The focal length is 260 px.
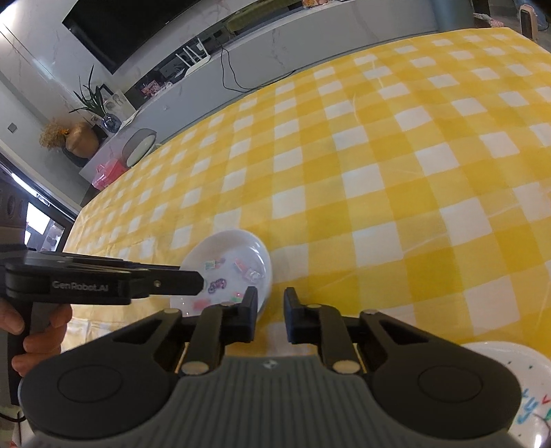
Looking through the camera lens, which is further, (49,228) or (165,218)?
(49,228)

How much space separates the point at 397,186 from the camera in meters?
0.17

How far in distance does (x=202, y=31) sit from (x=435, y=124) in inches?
67.95

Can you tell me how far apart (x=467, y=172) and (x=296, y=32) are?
1414 mm

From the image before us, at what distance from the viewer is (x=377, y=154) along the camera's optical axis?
0.19 meters

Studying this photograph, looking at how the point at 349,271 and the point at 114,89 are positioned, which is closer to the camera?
the point at 349,271

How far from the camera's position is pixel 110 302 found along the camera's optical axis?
130 millimetres

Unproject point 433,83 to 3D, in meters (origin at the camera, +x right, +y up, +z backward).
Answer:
(0.170, 0.157, -0.200)

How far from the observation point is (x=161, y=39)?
126.6cm

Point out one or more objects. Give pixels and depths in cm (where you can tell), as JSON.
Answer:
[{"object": "white plate", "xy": [527, 389]}, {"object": "round grey speaker", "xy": [139, 146], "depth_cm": 131.1}, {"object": "low white cabinet", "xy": [240, 62], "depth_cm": 126.1}, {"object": "tablecloth", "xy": [395, 172], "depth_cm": 17.6}]

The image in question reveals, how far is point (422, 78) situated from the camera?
8.34 inches

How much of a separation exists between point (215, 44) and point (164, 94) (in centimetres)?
46.9

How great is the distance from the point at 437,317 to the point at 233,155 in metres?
0.27

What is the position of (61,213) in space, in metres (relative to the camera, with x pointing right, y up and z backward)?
(-2.198, 0.196, -2.028)

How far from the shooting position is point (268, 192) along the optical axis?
0.23 meters

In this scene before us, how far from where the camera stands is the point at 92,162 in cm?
189.1

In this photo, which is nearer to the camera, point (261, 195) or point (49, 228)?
point (261, 195)

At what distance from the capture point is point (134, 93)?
1.62 m
